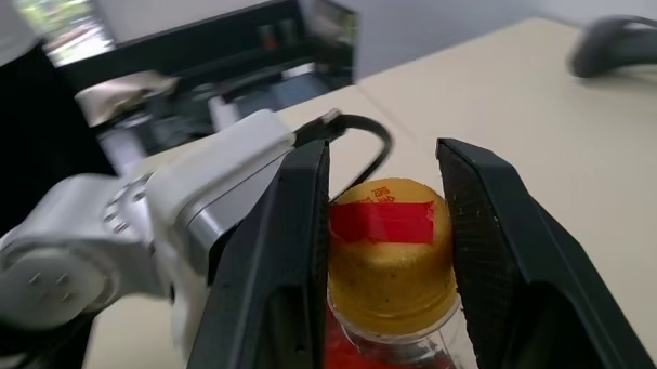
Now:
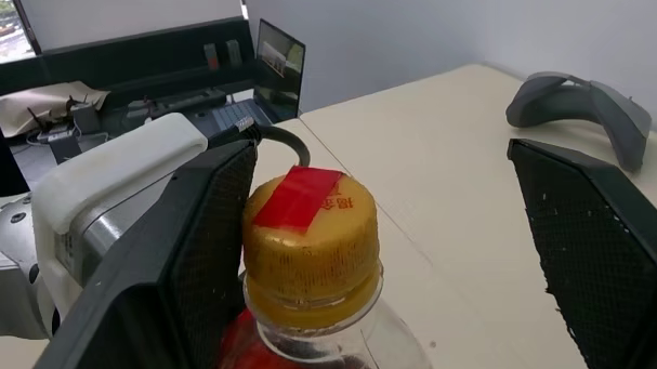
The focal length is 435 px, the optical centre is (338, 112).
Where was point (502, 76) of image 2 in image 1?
[559, 27]
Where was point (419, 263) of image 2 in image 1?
hidden
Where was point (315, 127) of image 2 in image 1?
[371, 93]
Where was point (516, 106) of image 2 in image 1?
[582, 56]
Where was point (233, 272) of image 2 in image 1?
on the gripper
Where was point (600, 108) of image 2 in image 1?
out of view
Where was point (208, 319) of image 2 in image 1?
on the gripper
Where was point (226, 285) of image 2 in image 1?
on the gripper
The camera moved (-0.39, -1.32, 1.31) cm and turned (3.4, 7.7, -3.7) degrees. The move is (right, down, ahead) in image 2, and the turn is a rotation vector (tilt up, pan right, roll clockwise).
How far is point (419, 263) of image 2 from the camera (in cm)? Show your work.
Match in image 1: hidden, so can't triangulate
Estimated depth ~ 41.1 cm
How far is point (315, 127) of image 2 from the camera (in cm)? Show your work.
Match in image 1: (371, 93)
Lens distortion: small
With the camera's turn undone = (371, 93) rotated by (-3.4, -7.7, 3.7) degrees = (313, 119)
Parallax in y = 119 - 127 = -8 px, too small to triangulate
Estimated depth ~ 70.6 cm
